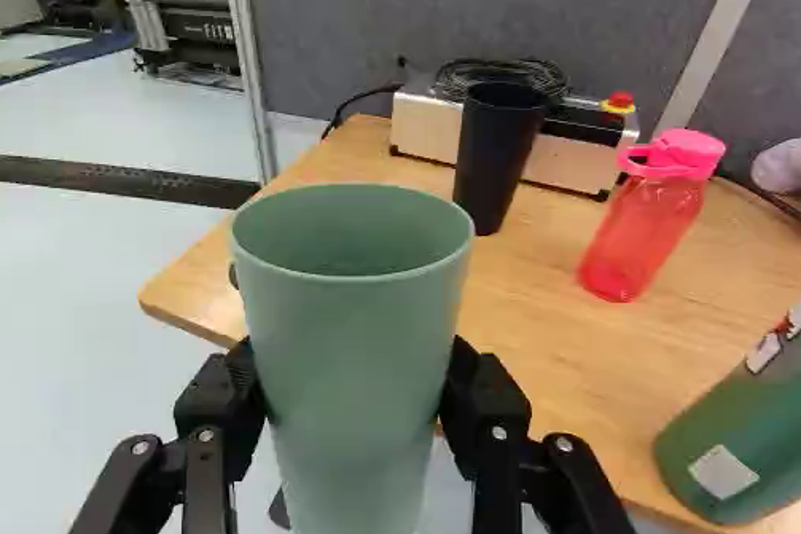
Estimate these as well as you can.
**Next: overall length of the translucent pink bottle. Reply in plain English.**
Probably 17.7 centimetres.

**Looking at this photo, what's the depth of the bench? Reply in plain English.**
Close to 36.5 centimetres.

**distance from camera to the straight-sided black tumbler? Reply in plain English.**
Roughly 42.2 centimetres.

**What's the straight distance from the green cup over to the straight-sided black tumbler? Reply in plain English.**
Approximately 38.1 centimetres.

